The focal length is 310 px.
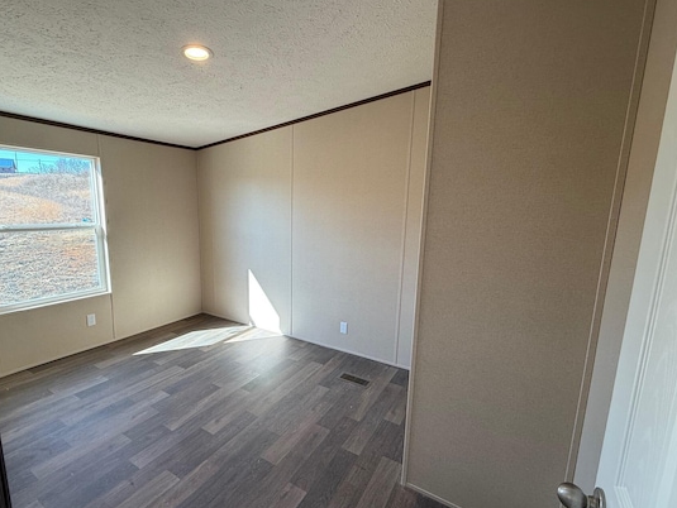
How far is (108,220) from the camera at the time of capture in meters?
3.23

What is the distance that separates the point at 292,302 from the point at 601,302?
2.90m

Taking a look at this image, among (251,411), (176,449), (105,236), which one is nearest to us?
(176,449)

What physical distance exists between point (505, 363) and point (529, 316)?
235 millimetres

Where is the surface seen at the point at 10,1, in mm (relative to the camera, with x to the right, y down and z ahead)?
(-1415, -1086, 1244)

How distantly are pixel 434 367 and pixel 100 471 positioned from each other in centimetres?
201

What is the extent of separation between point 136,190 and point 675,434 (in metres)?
4.30

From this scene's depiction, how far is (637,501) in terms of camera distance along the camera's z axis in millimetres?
536

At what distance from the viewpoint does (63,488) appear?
1565mm

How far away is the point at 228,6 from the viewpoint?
1.43 metres

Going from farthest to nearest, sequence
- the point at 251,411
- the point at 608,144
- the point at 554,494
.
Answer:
the point at 251,411, the point at 554,494, the point at 608,144

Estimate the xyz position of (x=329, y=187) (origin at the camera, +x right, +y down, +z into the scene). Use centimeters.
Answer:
(-11, -68, 317)

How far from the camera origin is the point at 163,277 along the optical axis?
3906mm

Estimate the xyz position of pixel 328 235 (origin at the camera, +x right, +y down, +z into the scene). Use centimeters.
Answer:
(-12, -19, 325)

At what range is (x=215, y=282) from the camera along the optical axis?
14.2 feet

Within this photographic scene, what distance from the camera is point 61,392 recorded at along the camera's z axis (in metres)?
2.40

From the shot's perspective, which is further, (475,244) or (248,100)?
(248,100)

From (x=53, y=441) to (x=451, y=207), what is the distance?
285 centimetres

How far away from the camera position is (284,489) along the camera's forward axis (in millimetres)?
1655

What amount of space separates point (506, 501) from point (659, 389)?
136cm

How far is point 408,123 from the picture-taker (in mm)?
2729

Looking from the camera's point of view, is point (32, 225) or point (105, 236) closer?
point (32, 225)

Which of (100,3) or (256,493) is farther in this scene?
(256,493)
